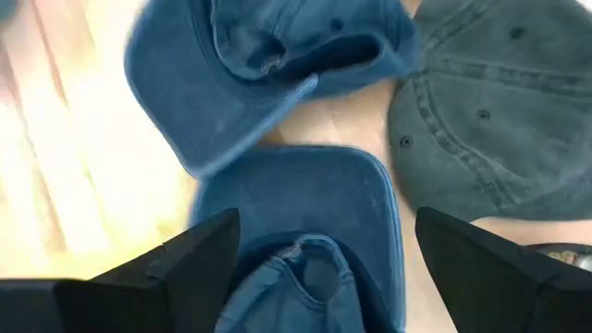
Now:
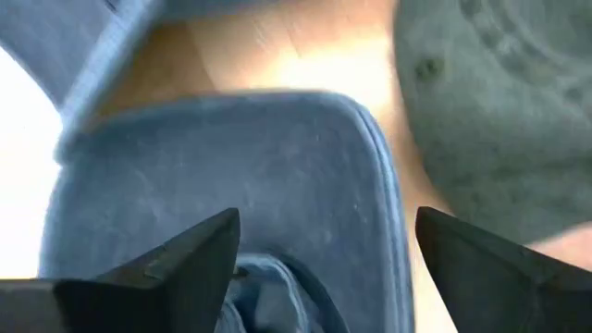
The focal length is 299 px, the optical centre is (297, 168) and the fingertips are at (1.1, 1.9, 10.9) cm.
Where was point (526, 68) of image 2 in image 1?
[451, 145]
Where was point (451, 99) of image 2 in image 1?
[417, 157]
